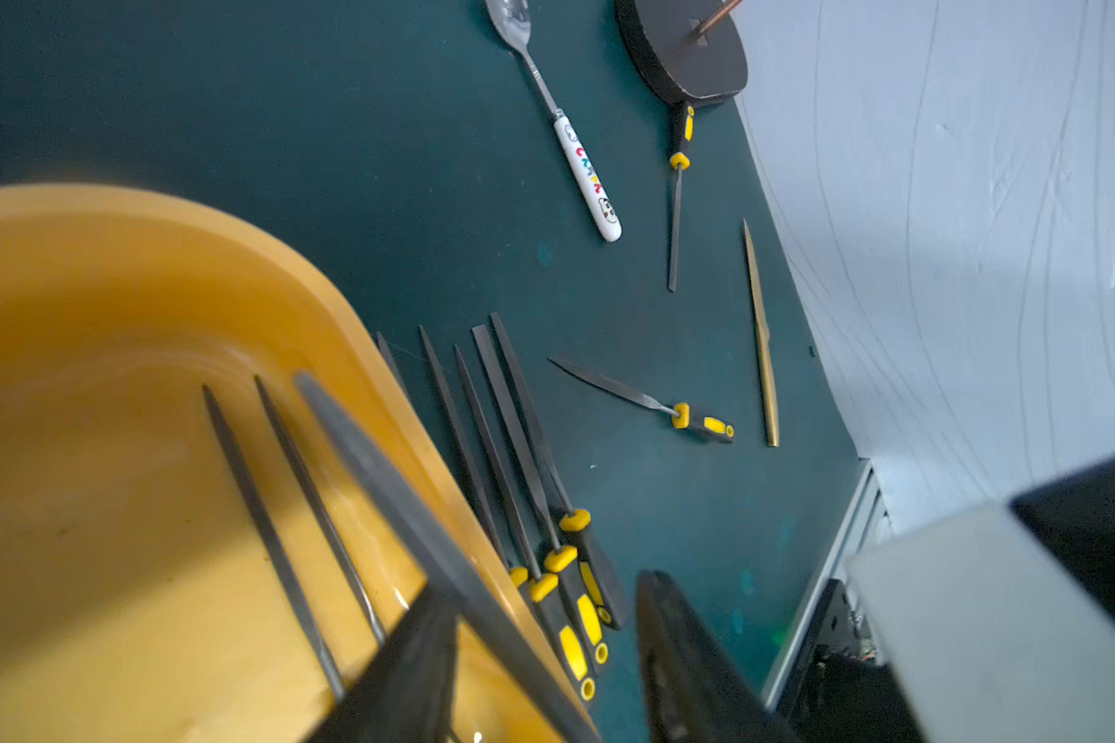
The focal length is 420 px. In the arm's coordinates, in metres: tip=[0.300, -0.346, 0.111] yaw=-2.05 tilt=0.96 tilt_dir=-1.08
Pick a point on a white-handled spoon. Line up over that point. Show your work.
White-handled spoon: at (581, 162)
Going straight down, the gripper lands at: (480, 575)
Offset right in the picture ≈ 0.091 m
Offset up in the picture ≈ 0.214 m
Picture right, in the arm's axes = (cos(yaw), sin(yaw)) = (cos(-2.05), sin(-2.05)) = (-0.461, -0.887)
Picture up, in the arm's axes = (-sin(yaw), cos(yaw)) = (0.887, -0.461)
Move = offset right × picture right + offset up × picture up = 0.091 × (-0.461, -0.887) + 0.214 × (0.887, -0.461) = (0.148, -0.179) m
Goal = tip + move = (0.300, -0.346) + (0.148, -0.179) = (0.448, -0.525) m
Distance to move = √(0.148² + (-0.179)²) = 0.232 m
Lined up before the move (within 0.02 m)? 0.232 ≥ 0.02, so no
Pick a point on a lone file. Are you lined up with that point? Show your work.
Lone file: at (640, 397)
Going straight down, the gripper lands at: (480, 575)
Offset right in the picture ≈ 0.149 m
Offset up in the picture ≈ 0.076 m
Picture right, in the arm's axes = (cos(yaw), sin(yaw)) = (cos(-2.05), sin(-2.05)) = (-0.461, -0.887)
Picture up, in the arm's axes = (-sin(yaw), cos(yaw)) = (0.887, -0.461)
Move = offset right × picture right + offset up × picture up = 0.149 × (-0.461, -0.887) + 0.076 × (0.887, -0.461) = (-0.001, -0.167) m
Goal = tip + move = (0.300, -0.346) + (-0.001, -0.167) = (0.299, -0.513) m
Distance to move = √((-0.001)² + (-0.167)²) = 0.167 m
Lined up (within 0.02 m)? 0.167 ≥ 0.02, so no
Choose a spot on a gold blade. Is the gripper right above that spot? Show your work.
Gold blade: at (762, 342)
Going straight down, the gripper lands at: (480, 575)
Offset right in the picture ≈ 0.326 m
Offset up in the picture ≈ 0.148 m
Picture right, in the arm's axes = (cos(yaw), sin(yaw)) = (cos(-2.05), sin(-2.05)) = (-0.461, -0.887)
Picture up, in the arm's axes = (-sin(yaw), cos(yaw)) = (0.887, -0.461)
Move = offset right × picture right + offset up × picture up = 0.326 × (-0.461, -0.887) + 0.148 × (0.887, -0.461) = (-0.019, -0.357) m
Goal = tip + move = (0.300, -0.346) + (-0.019, -0.357) = (0.281, -0.703) m
Distance to move = √((-0.019)² + (-0.357)²) = 0.358 m
Lined up (within 0.02 m)? 0.358 ≥ 0.02, so no
